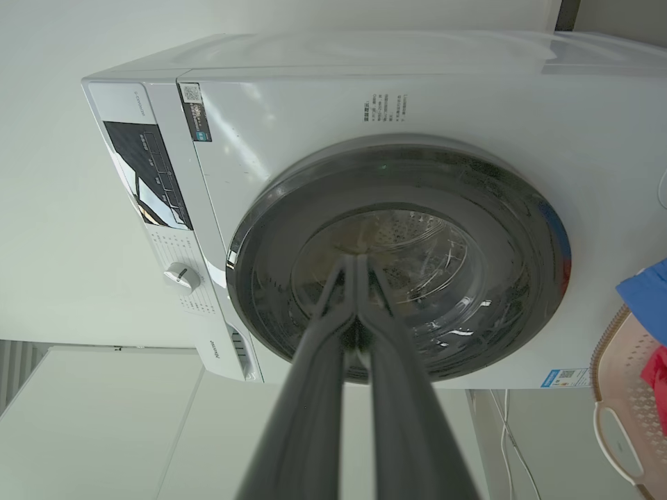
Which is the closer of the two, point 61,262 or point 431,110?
point 431,110

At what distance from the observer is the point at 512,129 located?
37.9cm

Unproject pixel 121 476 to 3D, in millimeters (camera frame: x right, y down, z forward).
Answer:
(-798, 852, 1308)

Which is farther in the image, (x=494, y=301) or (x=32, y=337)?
(x=32, y=337)

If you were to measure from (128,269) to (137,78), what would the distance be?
1.21m

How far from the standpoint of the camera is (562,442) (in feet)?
2.84

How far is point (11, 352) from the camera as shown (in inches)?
76.51

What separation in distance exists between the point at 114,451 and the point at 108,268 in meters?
0.73

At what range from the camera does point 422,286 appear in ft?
1.96

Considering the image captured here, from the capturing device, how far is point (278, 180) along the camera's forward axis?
43.2cm

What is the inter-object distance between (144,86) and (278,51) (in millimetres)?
212

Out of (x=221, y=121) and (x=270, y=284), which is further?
(x=270, y=284)

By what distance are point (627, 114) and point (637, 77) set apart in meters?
0.04

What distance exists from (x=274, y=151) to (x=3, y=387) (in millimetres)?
2559

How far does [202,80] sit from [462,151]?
0.946 ft

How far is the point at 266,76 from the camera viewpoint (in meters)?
0.37

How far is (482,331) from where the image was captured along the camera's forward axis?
554 millimetres

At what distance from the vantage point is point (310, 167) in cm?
37.3

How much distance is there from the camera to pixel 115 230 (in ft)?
4.21

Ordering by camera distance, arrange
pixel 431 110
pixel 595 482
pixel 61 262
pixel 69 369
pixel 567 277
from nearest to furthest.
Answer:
pixel 431 110, pixel 567 277, pixel 595 482, pixel 61 262, pixel 69 369

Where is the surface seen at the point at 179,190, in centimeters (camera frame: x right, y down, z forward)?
(-20.5, -7.9, 46.7)

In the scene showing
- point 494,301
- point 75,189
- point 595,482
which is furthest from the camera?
point 75,189

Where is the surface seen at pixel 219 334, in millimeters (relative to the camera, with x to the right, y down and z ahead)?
(-213, 157, 656)
